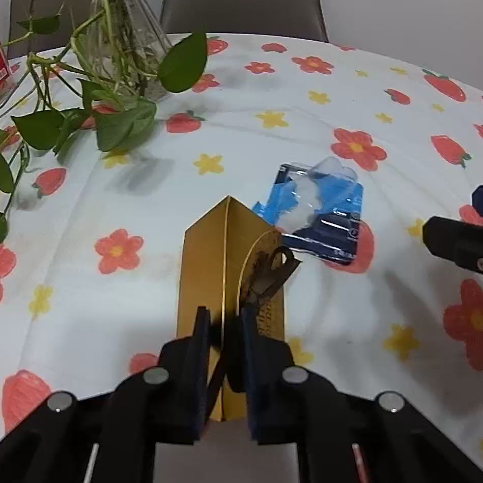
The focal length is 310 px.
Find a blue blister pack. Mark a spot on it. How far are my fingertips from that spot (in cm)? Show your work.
Where the fingertips would meet: at (225, 320), depth ~ 13.1 cm
Blue blister pack: at (313, 204), depth ~ 21.8 cm
Forward = object depth - fingertip depth = 21.8 - 13.1 = 8.7 cm
Right of the fingertips ~ 6.3 cm
Down from the fingertips ~ -6.0 cm
Distance = sqrt(forward**2 + right**2 + down**2) = sqrt(8.7**2 + 6.3**2 + (-6.0)**2) = 12.3 cm
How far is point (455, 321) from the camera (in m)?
0.168
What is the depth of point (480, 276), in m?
0.185
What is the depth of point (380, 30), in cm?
72.1
